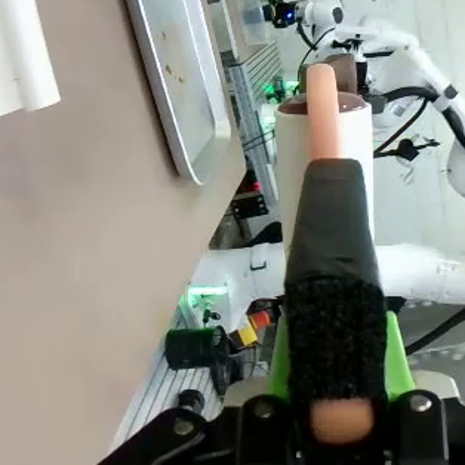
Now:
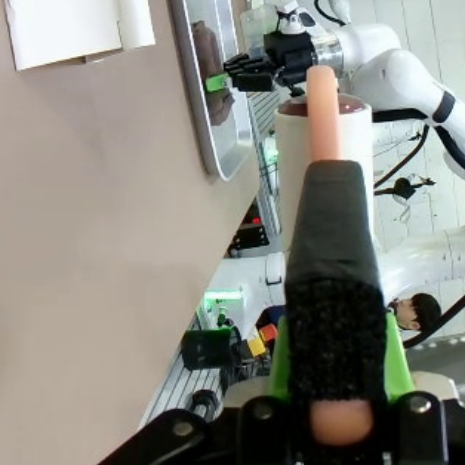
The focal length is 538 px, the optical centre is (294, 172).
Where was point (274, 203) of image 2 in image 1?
[273, 172]
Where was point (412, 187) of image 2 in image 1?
[416, 148]
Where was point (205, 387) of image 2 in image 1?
[191, 387]
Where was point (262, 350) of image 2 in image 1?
[254, 338]
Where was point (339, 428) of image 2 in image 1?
moved
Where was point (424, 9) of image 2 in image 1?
out of view
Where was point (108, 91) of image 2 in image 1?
[40, 129]
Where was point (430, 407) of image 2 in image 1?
on the gripper
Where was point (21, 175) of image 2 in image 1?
out of view
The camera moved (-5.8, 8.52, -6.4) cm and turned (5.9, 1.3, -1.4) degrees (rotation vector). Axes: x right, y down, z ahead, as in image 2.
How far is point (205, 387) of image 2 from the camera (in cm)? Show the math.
In image 1: (191, 387)
Lens distortion: too large to triangulate
Depth ≈ 100.0 cm
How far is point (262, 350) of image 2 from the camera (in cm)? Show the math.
In image 1: (254, 338)
Lens distortion: too large to triangulate
Depth ≈ 125.2 cm
